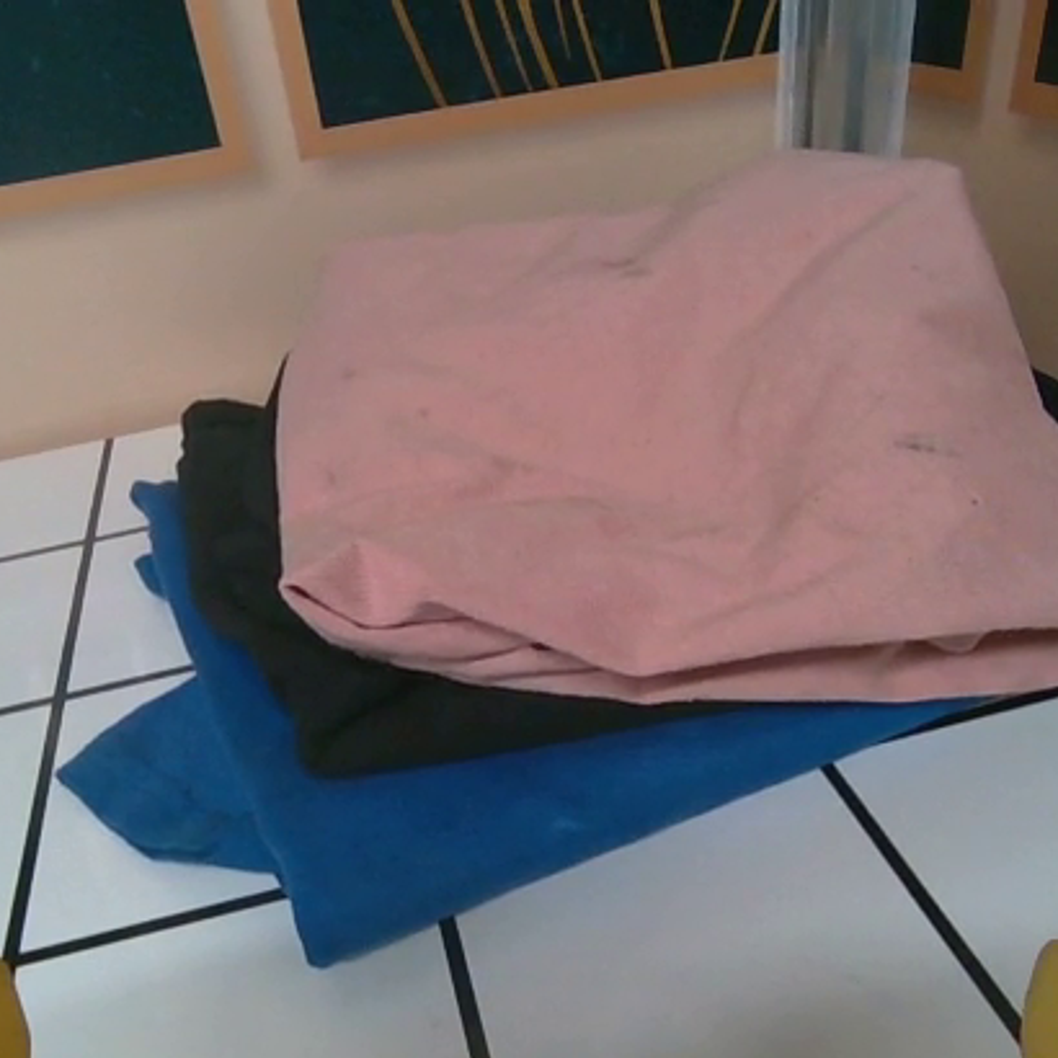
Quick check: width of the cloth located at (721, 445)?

~19.9 cm

